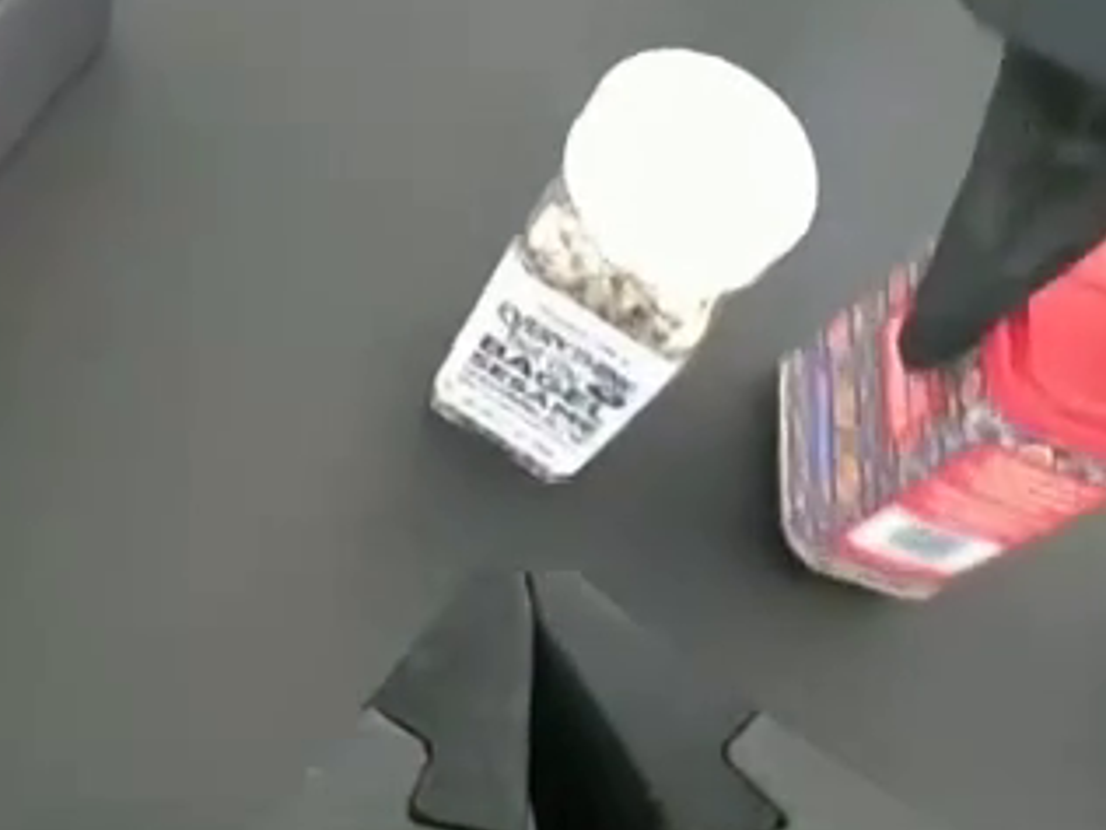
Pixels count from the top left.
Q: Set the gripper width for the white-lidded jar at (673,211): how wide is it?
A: Looks like 0.038 meters.
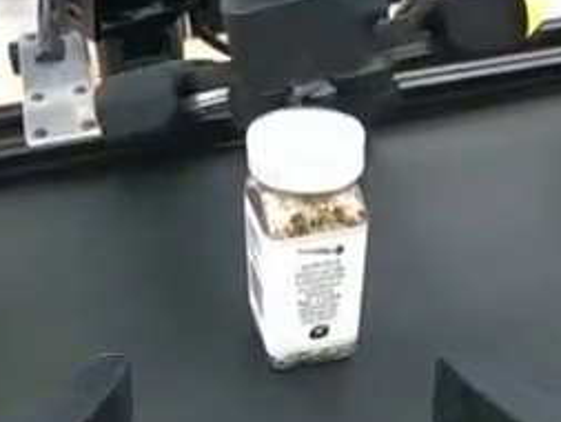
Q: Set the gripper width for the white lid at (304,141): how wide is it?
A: Looks like 0.044 meters.
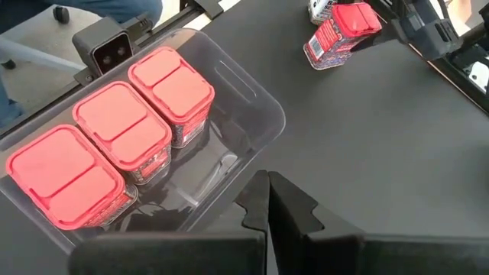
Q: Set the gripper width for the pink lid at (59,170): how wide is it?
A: Looks like 0.065 meters.
